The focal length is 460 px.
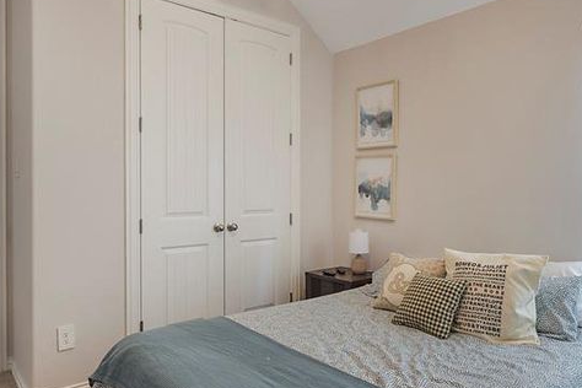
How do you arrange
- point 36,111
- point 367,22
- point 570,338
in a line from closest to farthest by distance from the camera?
point 570,338, point 36,111, point 367,22

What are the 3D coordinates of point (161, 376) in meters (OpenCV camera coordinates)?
(-0.47, 0.67, 1.69)

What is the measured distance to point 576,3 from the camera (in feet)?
8.41

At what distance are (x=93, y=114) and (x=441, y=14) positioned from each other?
2.37 metres

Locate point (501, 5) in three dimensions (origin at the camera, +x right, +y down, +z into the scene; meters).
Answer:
(1.32, -1.18, 2.87)

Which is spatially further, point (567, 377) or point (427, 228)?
point (427, 228)

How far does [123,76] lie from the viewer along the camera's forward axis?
2.83 meters

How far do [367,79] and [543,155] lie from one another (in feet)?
4.99

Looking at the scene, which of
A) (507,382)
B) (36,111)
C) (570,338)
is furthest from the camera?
(36,111)

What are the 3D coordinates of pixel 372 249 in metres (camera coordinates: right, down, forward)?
(0.67, 0.45, 3.73)

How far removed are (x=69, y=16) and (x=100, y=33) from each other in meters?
0.18

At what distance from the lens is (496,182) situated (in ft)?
9.51

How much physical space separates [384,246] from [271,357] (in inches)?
78.2

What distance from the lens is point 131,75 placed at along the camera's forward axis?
113 inches

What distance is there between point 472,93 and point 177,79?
195 centimetres

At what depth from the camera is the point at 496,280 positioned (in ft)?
7.24

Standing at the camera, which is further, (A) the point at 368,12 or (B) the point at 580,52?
(A) the point at 368,12

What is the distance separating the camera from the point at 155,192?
9.75ft

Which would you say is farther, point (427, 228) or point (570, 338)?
point (427, 228)

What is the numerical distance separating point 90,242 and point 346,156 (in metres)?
2.14

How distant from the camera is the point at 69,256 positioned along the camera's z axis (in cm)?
264

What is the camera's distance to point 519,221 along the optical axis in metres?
2.79

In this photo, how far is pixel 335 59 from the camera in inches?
158
